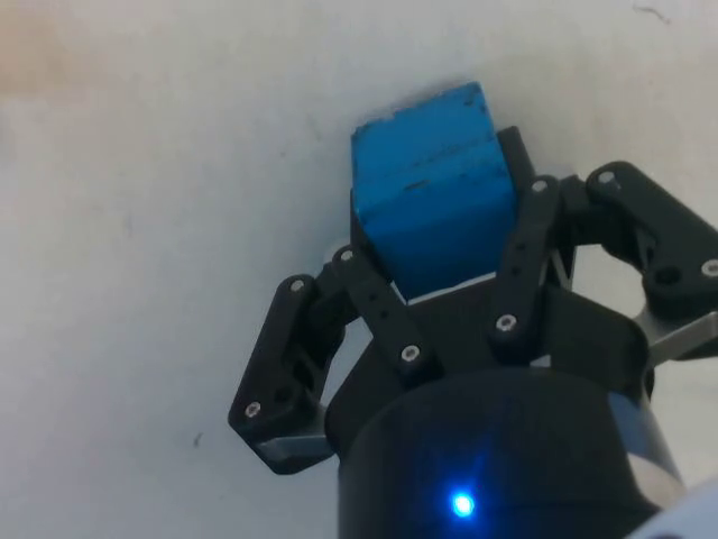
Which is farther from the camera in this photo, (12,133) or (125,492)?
(125,492)

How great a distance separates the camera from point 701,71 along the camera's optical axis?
0.261 meters

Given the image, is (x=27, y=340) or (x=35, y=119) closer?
(x=35, y=119)

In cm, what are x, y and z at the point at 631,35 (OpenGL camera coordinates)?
(9.8, 9.0, -25.1)

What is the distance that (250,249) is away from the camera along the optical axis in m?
0.320

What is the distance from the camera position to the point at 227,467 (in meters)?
0.450

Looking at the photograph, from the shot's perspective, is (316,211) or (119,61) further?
(316,211)

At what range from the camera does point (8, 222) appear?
30.7 centimetres

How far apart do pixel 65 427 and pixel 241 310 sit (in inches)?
6.11

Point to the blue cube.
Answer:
(432, 203)

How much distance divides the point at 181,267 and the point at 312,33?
0.134 m

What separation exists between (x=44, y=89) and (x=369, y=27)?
0.414ft

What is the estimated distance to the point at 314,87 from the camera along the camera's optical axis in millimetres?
263

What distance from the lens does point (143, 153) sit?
0.283 meters

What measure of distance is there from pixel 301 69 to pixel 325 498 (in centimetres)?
31.8

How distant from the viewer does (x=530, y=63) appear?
0.258 meters

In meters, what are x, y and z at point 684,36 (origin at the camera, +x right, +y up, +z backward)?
(0.118, 0.090, -0.252)

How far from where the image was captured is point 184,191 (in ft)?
0.972
